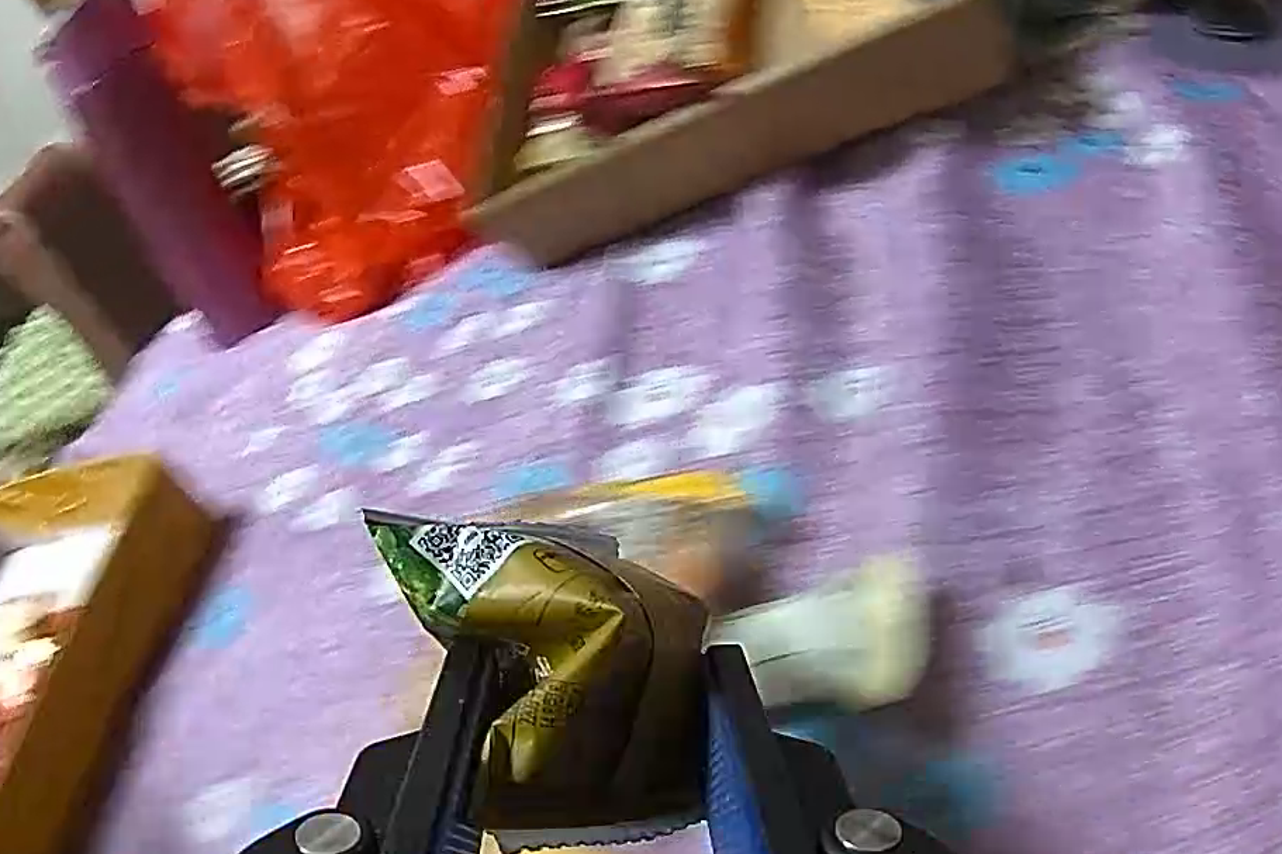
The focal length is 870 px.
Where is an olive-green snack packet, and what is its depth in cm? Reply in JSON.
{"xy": [567, 647], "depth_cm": 10.9}
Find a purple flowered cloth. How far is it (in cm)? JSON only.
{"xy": [1201, 394], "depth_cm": 15.7}
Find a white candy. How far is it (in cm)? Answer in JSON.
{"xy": [849, 633], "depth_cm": 15.1}
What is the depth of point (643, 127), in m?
0.273
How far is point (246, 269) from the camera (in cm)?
45.0
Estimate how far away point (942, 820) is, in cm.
13.7
